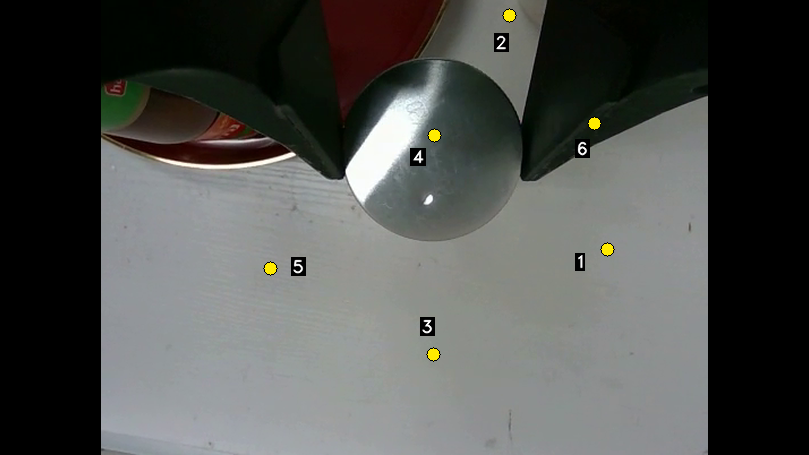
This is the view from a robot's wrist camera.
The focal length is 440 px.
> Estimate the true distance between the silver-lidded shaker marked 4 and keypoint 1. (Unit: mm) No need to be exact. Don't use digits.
Two hundred five millimetres.
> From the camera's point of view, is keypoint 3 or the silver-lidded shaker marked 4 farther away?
Keypoint 3.
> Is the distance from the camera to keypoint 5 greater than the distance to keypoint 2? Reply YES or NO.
YES.
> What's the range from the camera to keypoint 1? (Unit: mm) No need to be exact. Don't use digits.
Two hundred eighty-seven millimetres.
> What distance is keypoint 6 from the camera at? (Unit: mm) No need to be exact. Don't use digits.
Ninety-four millimetres.
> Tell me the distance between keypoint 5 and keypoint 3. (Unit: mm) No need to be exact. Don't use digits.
One hundred twenty-nine millimetres.
